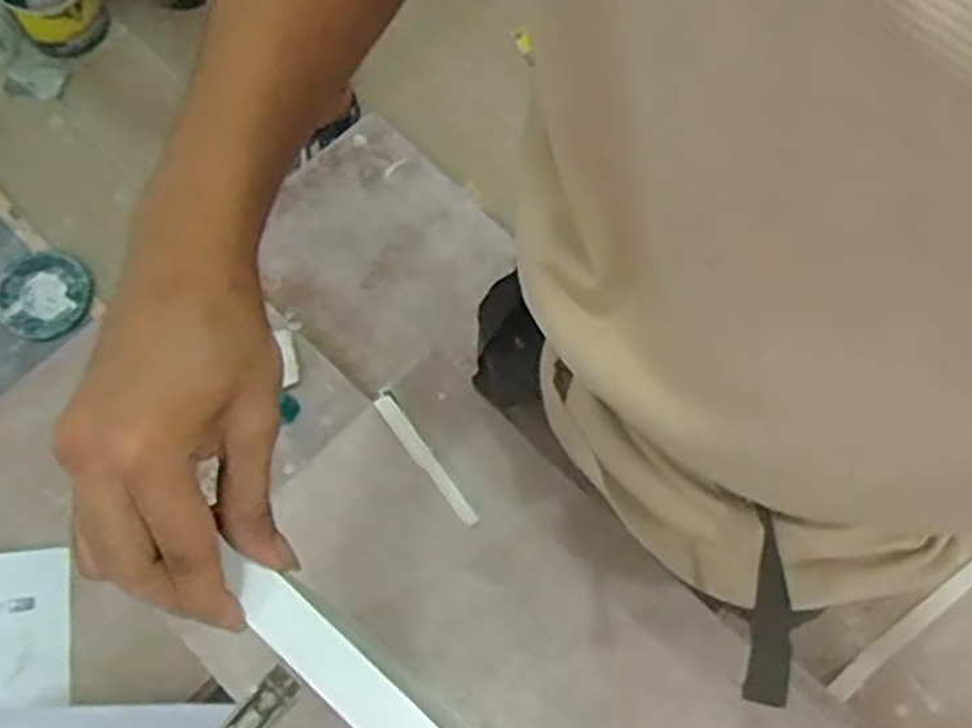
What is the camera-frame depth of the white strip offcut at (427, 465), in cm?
72.2
